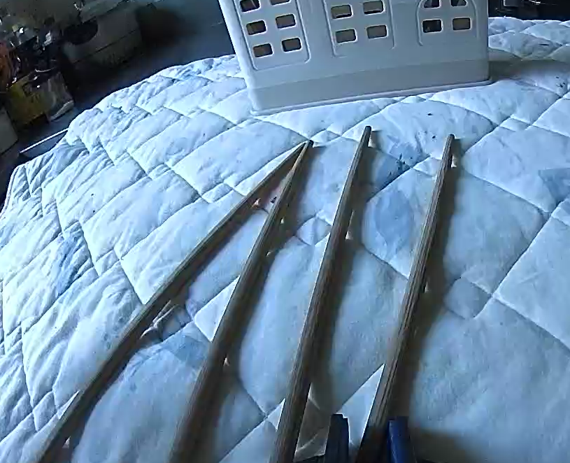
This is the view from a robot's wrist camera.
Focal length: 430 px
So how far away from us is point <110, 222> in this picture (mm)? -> 275 mm
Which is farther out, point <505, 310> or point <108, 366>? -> Point <108, 366>
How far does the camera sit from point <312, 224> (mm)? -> 206 mm
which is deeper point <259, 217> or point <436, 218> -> Point <259, 217>
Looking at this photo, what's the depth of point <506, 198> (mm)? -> 187 mm
